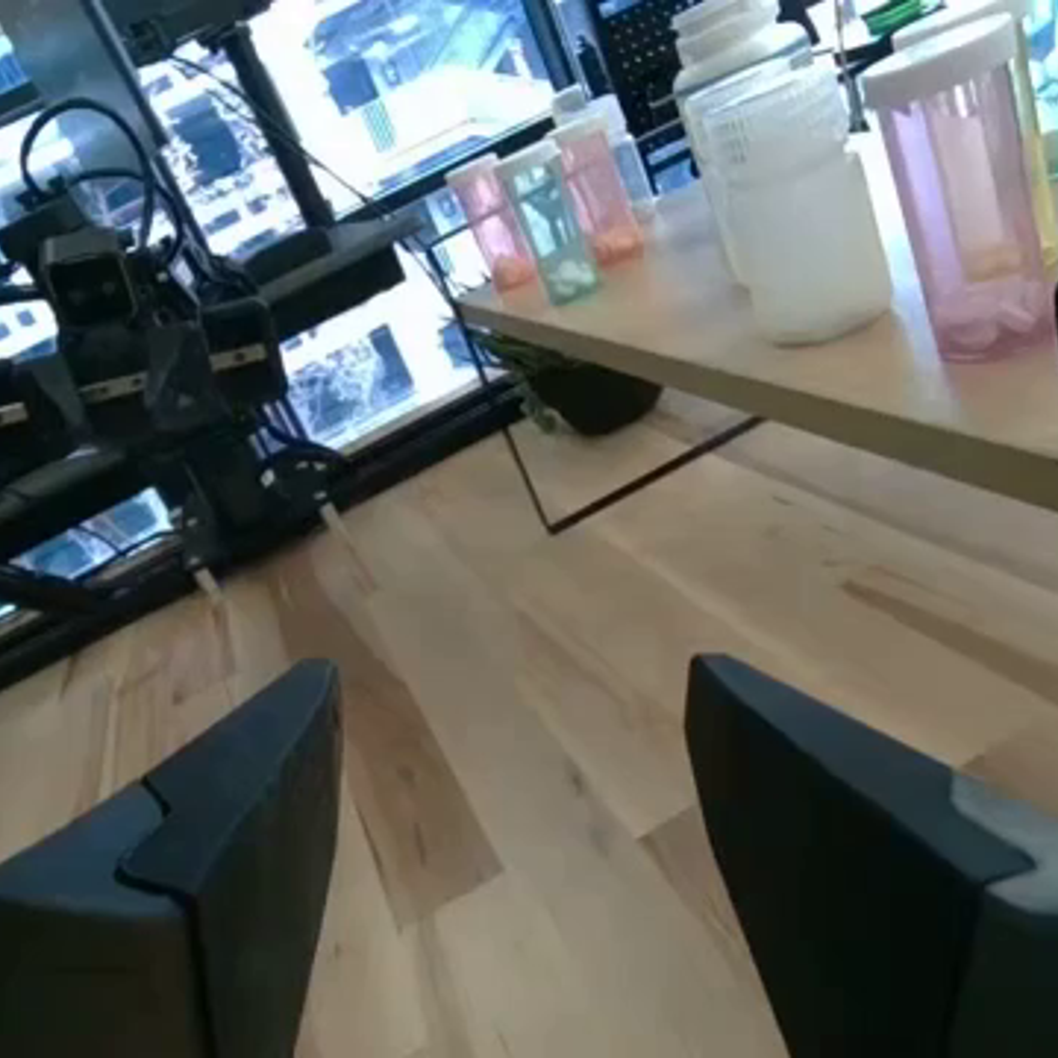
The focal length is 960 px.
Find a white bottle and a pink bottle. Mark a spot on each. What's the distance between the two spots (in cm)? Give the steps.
White bottle: at (789, 174), depth ≈ 22.5 cm
Pink bottle: at (938, 89), depth ≈ 17.3 cm
Offset across the image ≈ 1.0 cm
Depth offset = 22.5 - 17.3 = 5.2 cm
Straight-line distance = sqrt(offset across the image^2 + depth offset^2) = sqrt(1.0^2 + 5.2^2) = 5.3 cm
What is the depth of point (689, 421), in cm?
62.4
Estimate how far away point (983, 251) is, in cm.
18.9
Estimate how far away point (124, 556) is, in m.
0.82
